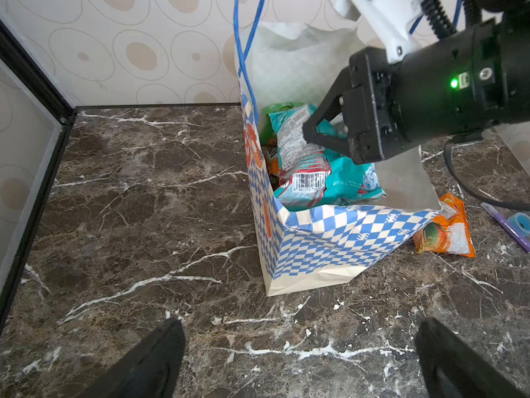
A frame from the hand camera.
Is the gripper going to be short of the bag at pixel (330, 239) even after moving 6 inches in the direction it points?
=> No.
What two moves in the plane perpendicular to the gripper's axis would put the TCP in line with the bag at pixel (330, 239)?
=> Right by 1.2 inches and down by 1.9 inches.
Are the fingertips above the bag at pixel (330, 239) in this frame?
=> No.
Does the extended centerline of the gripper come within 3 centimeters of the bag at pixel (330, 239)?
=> No.
